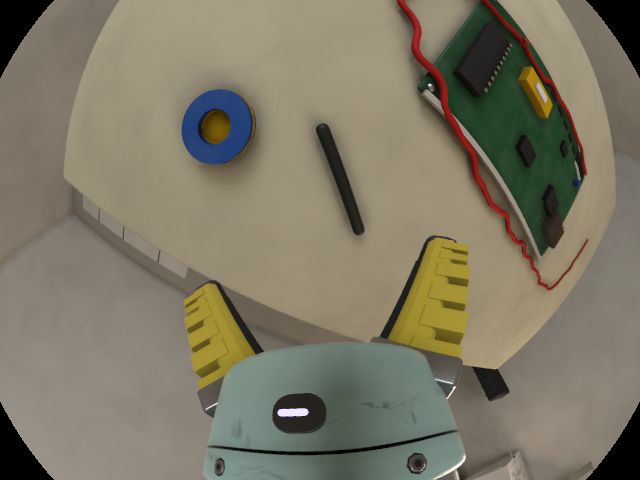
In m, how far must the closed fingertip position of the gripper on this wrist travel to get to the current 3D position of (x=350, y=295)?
0.293

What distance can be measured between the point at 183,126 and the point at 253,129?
9.9 cm

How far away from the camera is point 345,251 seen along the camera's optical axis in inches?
13.67

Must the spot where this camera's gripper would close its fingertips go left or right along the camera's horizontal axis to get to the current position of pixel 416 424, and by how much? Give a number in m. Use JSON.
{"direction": "right", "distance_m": 0.016}

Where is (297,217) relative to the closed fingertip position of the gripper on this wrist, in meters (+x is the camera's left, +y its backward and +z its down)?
(0.035, -0.201, -0.057)

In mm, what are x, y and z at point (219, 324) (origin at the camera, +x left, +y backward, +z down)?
(41, -77, 35)

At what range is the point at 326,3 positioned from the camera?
0.549 ft

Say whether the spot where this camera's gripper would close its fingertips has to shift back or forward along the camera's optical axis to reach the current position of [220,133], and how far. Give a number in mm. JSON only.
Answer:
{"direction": "forward", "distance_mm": 126}

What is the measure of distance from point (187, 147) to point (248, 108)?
0.319 feet

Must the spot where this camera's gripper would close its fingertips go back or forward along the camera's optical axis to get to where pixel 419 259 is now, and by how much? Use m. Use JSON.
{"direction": "back", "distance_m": 0.024}

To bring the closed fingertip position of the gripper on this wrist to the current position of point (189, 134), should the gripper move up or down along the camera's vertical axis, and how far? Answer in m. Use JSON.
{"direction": "up", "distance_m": 0.162}

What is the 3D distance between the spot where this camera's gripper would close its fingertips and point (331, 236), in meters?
0.220

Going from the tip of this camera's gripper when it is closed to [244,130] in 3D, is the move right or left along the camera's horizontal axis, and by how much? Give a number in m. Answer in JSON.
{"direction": "left", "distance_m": 0.094}

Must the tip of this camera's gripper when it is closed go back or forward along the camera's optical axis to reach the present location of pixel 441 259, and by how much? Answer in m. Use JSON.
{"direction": "back", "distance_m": 0.033}

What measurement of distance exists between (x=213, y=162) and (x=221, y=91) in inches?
3.70

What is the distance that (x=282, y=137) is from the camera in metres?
0.262

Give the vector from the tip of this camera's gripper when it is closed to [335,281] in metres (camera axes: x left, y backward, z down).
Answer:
(-0.026, -0.259, 0.049)

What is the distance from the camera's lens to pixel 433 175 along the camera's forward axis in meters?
0.292

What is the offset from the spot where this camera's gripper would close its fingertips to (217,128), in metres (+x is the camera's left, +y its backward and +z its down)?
(0.138, -0.123, -0.172)

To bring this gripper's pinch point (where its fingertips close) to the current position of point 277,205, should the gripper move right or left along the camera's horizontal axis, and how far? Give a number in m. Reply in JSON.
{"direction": "left", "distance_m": 0.063}
